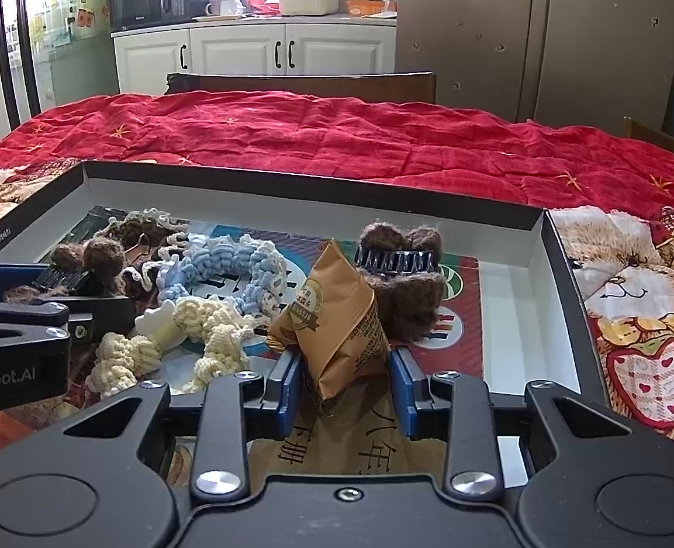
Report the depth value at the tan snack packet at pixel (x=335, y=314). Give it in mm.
133 mm

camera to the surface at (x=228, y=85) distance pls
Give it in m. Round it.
0.66 m

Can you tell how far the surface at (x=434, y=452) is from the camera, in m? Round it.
0.14 m

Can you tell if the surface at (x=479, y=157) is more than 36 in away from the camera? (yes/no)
No

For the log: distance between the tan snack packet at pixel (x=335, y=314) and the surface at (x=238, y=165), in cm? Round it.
26 cm

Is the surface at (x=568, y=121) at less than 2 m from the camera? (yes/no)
Yes

